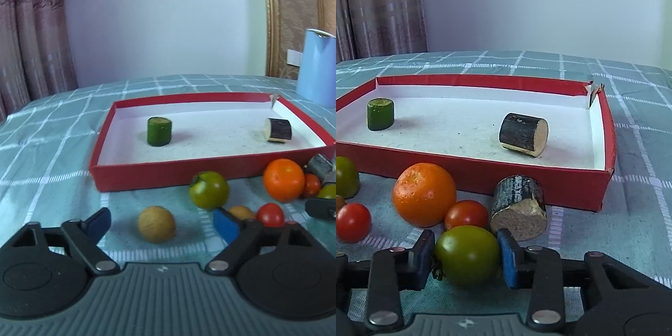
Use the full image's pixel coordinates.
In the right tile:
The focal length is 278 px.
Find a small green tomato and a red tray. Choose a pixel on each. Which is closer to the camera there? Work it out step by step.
Small green tomato: at (469, 253), depth ≈ 11.5 cm
Red tray: at (454, 164), depth ≈ 19.3 cm
Compare the depths: 11.5 < 19.3
Answer: small green tomato
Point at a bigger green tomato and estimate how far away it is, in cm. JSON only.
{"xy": [340, 176], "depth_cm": 20.2}
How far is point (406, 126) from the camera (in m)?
0.308
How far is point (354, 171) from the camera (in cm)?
21.3
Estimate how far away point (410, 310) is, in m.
0.131
